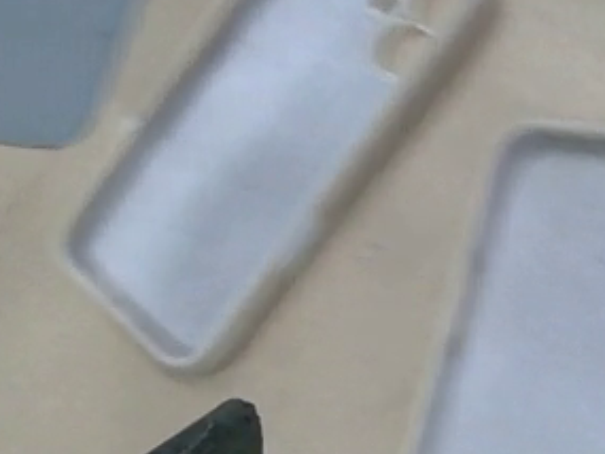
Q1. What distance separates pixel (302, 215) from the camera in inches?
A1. Maybe 11.1 in.

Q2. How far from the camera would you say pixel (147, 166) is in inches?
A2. Somewhere near 12.5 in.

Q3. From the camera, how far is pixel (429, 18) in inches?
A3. Pixel (429, 18) sits about 11.3 in away.

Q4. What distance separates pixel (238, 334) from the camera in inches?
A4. 11.0 in, roughly.

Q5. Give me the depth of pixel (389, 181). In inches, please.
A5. Depth: 10.9 in.

